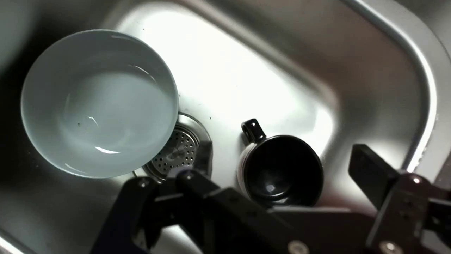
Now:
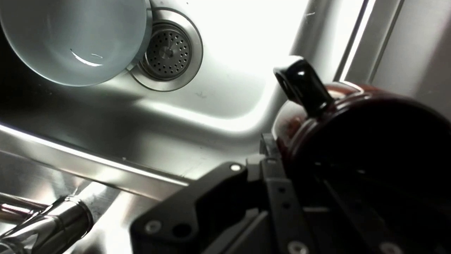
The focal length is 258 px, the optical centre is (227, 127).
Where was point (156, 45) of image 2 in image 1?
[171, 147]
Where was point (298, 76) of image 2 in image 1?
moved
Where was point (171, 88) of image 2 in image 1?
hidden
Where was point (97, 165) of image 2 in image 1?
out of view
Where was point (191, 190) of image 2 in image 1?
on the gripper
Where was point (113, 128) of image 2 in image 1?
[92, 219]
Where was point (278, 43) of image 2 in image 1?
hidden
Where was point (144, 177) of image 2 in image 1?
out of view
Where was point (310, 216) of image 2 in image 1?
on the gripper
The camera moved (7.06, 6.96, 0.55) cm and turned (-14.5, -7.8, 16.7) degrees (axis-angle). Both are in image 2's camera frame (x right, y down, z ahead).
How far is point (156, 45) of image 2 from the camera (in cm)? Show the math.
In image 1: (171, 147)
Lens distortion: small
Without the rotation = (171, 147) rotated by (14.5, 7.8, -16.7) degrees = (205, 92)
Shift in x = 205 − 156 = 49 px
Pixels from centre = 205 − 227 = -22 px
Depth = (focal length × move right − pixels from centre × move ahead) ÷ shift = (258 × 7.06 − (-22) × 0.55) ÷ 49 = (1821.48 − (-12.1)) ÷ 49 = 1833.58 ÷ 49 = 37.4 cm
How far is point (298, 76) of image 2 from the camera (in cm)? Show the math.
In image 1: it moved, so can't triangulate
Depth by eye ≈ 13.4 cm
